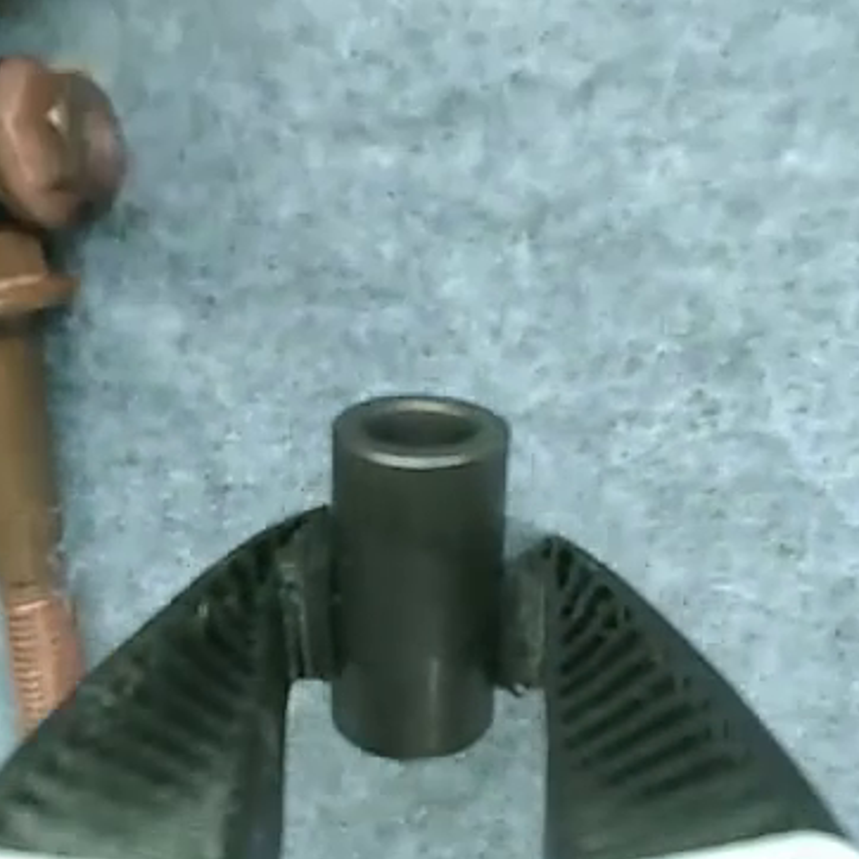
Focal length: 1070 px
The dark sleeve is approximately two centimetres in width.
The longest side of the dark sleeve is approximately four centimetres.
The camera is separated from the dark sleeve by eleven centimetres.
